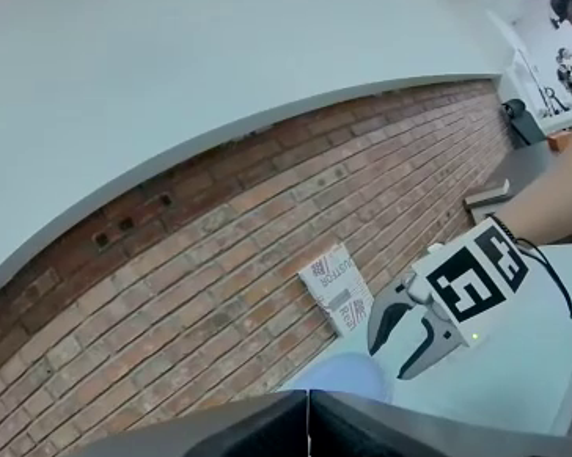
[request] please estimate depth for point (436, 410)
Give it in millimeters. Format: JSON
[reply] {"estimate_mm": 271}
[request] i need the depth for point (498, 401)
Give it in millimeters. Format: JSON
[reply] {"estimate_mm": 218}
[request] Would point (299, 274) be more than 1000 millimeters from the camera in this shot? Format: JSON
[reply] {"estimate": false}
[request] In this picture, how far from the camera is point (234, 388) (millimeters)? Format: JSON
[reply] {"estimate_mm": 566}
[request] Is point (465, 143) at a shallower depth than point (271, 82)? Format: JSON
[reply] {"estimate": false}
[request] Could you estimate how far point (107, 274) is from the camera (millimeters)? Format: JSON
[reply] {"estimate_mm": 530}
